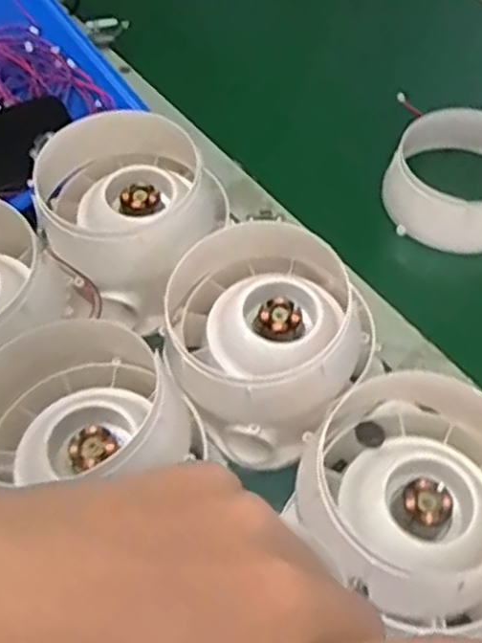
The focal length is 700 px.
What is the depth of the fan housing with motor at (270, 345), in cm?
46.3
